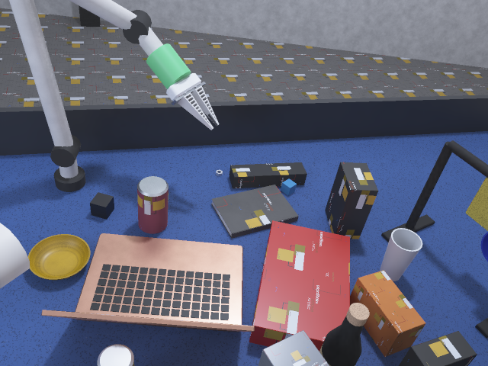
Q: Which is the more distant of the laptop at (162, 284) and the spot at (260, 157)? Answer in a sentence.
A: Between the laptop at (162, 284) and the spot at (260, 157), the greater distance from the camera belongs to the spot at (260, 157).
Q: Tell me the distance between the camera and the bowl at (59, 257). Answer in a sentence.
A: The estimated depth of the bowl at (59, 257) from the camera is 0.998 m.
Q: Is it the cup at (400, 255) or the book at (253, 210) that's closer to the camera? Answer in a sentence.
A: Between the cup at (400, 255) and the book at (253, 210), the one closer to the camera is the cup.
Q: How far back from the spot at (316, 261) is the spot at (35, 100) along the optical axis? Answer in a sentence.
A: The front-to-back separation from the spot at (316, 261) back to the spot at (35, 100) is 1.704 m.
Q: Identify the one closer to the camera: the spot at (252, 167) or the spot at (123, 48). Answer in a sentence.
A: Of the spot at (123, 48) and the spot at (252, 167), the one nearer the lens is the spot at (252, 167).
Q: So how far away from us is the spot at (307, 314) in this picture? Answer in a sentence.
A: The estimated depth of the spot at (307, 314) from the camera is 0.902 m.
